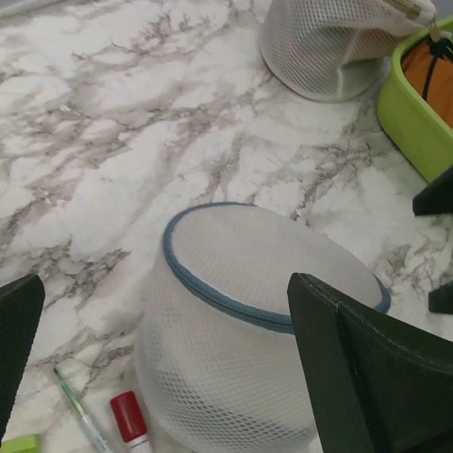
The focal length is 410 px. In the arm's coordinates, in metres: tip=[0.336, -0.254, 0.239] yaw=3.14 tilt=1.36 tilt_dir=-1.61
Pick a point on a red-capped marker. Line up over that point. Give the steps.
Red-capped marker: at (124, 403)
Where the gripper would land: (132, 370)
Error right in the picture ~ -0.005 m
Error up in the picture ~ -0.024 m
Picture right, in the arm's axes = (cos(yaw), sin(yaw)) = (cos(3.14), sin(3.14)) = (-1.000, 0.002)
Picture up, in the arm's axes = (-sin(yaw), cos(yaw)) = (-0.002, -1.000)
Move = error right * picture right + error up * picture up = -0.005 * (-1.000, 0.002) + (-0.024) * (-0.002, -1.000) = (0.005, 0.024) m
Goal = tip + move = (0.336, -0.254) + (0.005, 0.024) = (0.341, -0.230) m
Distance to move = sqrt(0.005**2 + 0.024**2) = 0.025 m
Lined up before moving (within 0.02 m)? 0.025 >= 0.02, so no
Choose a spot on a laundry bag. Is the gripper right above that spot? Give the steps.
Laundry bag: at (215, 349)
Where the gripper would land: (132, 370)
Error right in the picture ~ 0.051 m
Error up in the picture ~ 0.003 m
Picture right, in the arm's axes = (cos(yaw), sin(yaw)) = (cos(3.14), sin(3.14)) = (-1.000, 0.002)
Picture up, in the arm's axes = (-sin(yaw), cos(yaw)) = (-0.002, -1.000)
Move = error right * picture right + error up * picture up = 0.051 * (-1.000, 0.002) + 0.003 * (-0.002, -1.000) = (-0.051, -0.003) m
Goal = tip + move = (0.336, -0.254) + (-0.051, -0.003) = (0.285, -0.257) m
Distance to move = sqrt((-0.051)**2 + (-0.003)**2) = 0.051 m
Lined up (within 0.02 m)? 0.051 >= 0.02, so no
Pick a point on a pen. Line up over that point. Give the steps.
Pen: at (91, 427)
Where the gripper would land: (132, 370)
Error right in the picture ~ -0.029 m
Error up in the picture ~ -0.040 m
Picture right, in the arm's axes = (cos(yaw), sin(yaw)) = (cos(3.14), sin(3.14)) = (-1.000, 0.002)
Picture up, in the arm's axes = (-sin(yaw), cos(yaw)) = (-0.002, -1.000)
Move = error right * picture right + error up * picture up = -0.029 * (-1.000, 0.002) + (-0.040) * (-0.002, -1.000) = (0.029, 0.040) m
Goal = tip + move = (0.336, -0.254) + (0.029, 0.040) = (0.365, -0.214) m
Distance to move = sqrt(0.029**2 + 0.040**2) = 0.049 m
Lined up before moving (within 0.02 m)? 0.049 >= 0.02, so no
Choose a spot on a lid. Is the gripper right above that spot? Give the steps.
Lid: at (235, 247)
Where the gripper would land: (132, 370)
Error right in the picture ~ 0.071 m
Error up in the picture ~ 0.081 m
Picture right, in the arm's axes = (cos(yaw), sin(yaw)) = (cos(3.14), sin(3.14)) = (-1.000, 0.002)
Picture up, in the arm's axes = (-sin(yaw), cos(yaw)) = (-0.002, -1.000)
Move = error right * picture right + error up * picture up = 0.071 * (-1.000, 0.002) + 0.081 * (-0.002, -1.000) = (-0.071, -0.081) m
Goal = tip + move = (0.336, -0.254) + (-0.071, -0.081) = (0.265, -0.335) m
Distance to move = sqrt((-0.071)**2 + (-0.081)**2) = 0.108 m
Lined up (within 0.02 m)? 0.108 >= 0.02, so no
